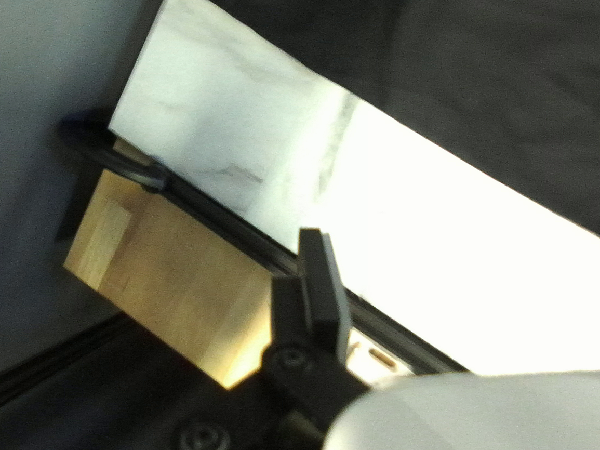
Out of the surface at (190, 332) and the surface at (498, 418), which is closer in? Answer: The surface at (498, 418)
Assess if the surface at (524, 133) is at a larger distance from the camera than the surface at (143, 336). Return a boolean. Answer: False
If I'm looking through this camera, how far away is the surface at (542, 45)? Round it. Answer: 0.41 m
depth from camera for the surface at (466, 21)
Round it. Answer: 0.42 m
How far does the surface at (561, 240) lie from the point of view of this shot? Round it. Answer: 0.43 m
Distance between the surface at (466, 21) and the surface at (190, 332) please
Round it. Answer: 0.36 m
